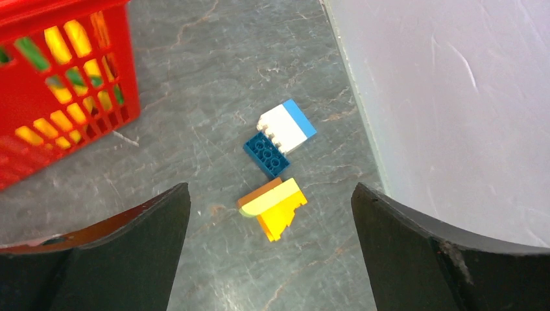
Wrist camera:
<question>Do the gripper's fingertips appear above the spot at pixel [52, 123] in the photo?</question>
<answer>No.</answer>
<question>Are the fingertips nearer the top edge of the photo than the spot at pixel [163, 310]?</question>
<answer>Yes.</answer>
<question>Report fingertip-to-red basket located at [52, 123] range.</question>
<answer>Roughly 24.6 centimetres.</answer>
